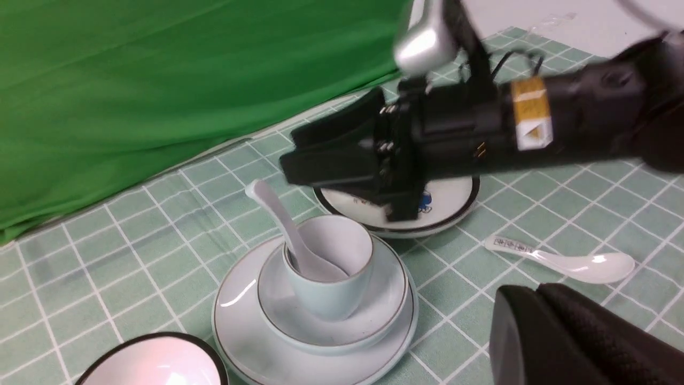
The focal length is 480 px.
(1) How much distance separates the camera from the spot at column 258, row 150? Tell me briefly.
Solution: Approximately 64.1 centimetres.
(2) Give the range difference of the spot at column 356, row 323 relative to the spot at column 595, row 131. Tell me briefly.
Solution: Roughly 16.8 centimetres.
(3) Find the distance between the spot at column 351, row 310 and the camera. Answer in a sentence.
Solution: It's roughly 40.8 centimetres from the lens.
